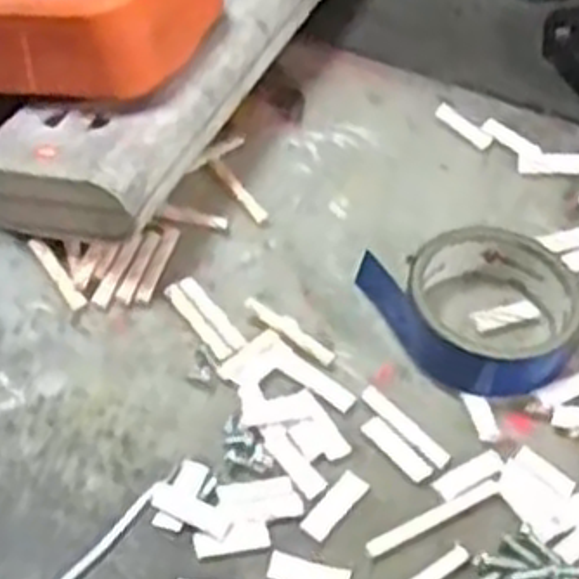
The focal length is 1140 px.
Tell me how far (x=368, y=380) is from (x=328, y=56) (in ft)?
0.47

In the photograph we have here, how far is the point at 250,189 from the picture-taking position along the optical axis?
380 mm

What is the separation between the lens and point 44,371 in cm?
33.0

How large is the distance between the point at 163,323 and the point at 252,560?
3.22 inches

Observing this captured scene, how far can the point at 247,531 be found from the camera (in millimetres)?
301

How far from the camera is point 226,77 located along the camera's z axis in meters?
0.36

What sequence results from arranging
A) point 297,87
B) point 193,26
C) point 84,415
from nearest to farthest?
point 84,415, point 193,26, point 297,87

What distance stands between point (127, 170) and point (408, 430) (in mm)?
109

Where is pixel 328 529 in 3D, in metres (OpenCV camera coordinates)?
(0.010, 0.064, 0.305)

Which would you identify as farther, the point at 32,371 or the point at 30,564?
the point at 32,371

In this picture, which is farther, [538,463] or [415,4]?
[415,4]

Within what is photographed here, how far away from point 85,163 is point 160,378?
0.07m

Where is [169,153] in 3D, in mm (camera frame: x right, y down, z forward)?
(-36, -41, 342)

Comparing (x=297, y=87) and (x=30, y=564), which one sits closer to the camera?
(x=30, y=564)

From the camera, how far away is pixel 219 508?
0.30 meters

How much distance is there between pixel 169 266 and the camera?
0.36 metres

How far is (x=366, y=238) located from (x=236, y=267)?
44 millimetres

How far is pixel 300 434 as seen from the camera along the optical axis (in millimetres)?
321

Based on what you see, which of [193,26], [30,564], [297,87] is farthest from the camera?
[297,87]

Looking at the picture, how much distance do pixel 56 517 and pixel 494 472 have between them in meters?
0.12

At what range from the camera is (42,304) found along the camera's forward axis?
34.6cm

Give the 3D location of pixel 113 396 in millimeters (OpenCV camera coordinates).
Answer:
(-50, 30, 327)

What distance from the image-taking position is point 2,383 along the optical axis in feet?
1.07
